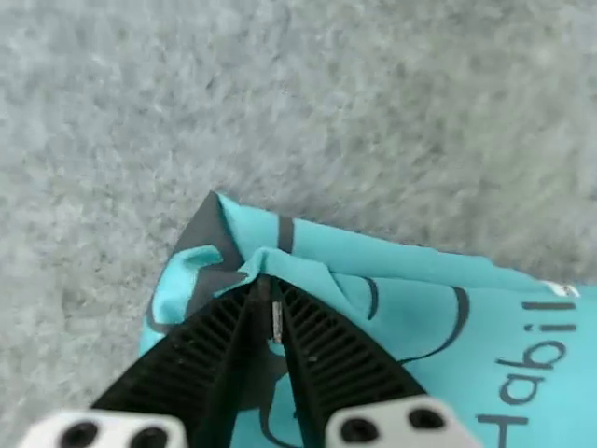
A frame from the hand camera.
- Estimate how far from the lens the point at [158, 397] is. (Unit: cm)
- Approximately 8.1 centimetres.
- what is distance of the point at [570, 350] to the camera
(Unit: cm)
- Approximately 13.0 centimetres.
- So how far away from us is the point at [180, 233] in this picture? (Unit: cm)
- Roughly 12.3 centimetres from the viewpoint.
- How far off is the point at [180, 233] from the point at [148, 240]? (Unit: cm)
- Estimated: 0.9 centimetres.
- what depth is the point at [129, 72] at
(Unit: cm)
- Depth: 11.4 centimetres.
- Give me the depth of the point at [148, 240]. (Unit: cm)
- It's about 12.1 centimetres away.
